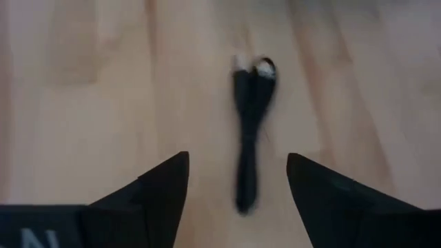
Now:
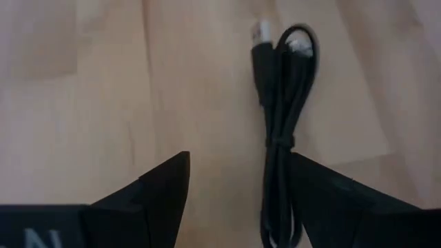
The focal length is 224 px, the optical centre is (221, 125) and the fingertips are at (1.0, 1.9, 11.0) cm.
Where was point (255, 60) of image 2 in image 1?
[235, 81]
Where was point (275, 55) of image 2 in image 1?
[248, 77]
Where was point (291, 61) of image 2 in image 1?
[258, 83]
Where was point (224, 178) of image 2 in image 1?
[207, 165]
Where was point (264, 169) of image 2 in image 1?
[238, 160]
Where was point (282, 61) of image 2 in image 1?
[252, 83]
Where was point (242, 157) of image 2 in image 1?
[220, 150]
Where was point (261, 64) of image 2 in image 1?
[238, 84]
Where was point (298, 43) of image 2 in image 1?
[265, 69]
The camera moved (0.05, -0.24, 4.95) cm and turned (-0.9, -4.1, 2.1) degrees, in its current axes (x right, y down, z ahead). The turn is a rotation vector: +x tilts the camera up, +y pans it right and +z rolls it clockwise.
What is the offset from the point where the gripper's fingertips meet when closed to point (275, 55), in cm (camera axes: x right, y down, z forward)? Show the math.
Match in image 1: (248, 77)
Lens distortion: small
Without the rotation = (248, 77) rotated by (0.9, 4.1, -2.1) degrees = (263, 71)
Shift in y = 71 - 55 = 16 px
Pixels from centre = 71 - 125 = -54 px
Depth = (focal length * move down - pixels from centre * move ahead) / shift = (224 * (-0.24) - (-54) * 4.95) / 16 = (-53.76 - (-267.3)) / 16 = 213.54 / 16 = 13.3 cm
Right of the camera = (x - centre x) * depth / focal length = (275 - 221) * 13.3 / 224 = 3.2 cm
Down from the camera = (y - centre y) * depth / focal length = (55 - 125) * 13.3 / 224 = -4.2 cm
Offset = (right, down, depth) - fingertips = (3.2, -4.2, 13.3) - (1.0, 1.9, 11.0) = (2.2, -6.1, 2.3) cm
Between the fingers? no
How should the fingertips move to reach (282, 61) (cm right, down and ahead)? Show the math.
Match in image 1: (252, 83)
Lens distortion: small, but the point shifts too little to triangulate reliably
Estimated depth: about 13.0 cm
Right of the camera = (x - centre x) * depth / focal length = (282 - 221) * 13.0 / 224 = 3.5 cm
Down from the camera = (y - centre y) * depth / focal length = (61 - 125) * 13.0 / 224 = -3.7 cm
Offset = (right, down, depth) - fingertips = (3.5, -3.7, 13.0) - (1.0, 1.9, 11.0) = (2.5, -5.6, 2.0) cm
Between the fingers? no
